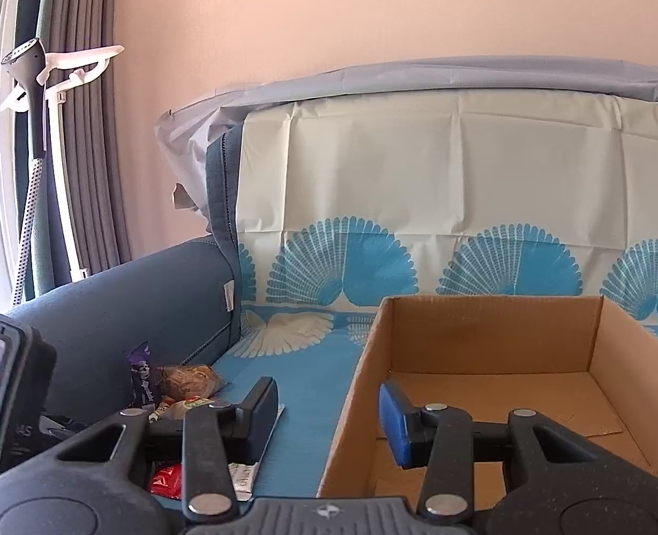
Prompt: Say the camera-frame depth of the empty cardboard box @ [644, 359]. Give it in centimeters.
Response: Approximately 29.7 cm

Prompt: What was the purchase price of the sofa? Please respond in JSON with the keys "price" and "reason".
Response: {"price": null, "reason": "The purchase price of the sofa cannot be determined from the photo."}

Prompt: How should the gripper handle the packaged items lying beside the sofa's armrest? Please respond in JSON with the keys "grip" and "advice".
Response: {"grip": "gentle", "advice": "Grasp one package at a time with light force, so that the wrapping is not torn and the contents are not crushed."}

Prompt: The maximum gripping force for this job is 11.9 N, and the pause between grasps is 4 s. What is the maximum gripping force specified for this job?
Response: The maximum gripping force specified for this job is 11.9 N.

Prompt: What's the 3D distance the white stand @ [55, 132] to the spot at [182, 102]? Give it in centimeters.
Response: Approximately 34.7 cm

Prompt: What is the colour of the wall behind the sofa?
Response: The wall behind the sofa is a pale peach colour.

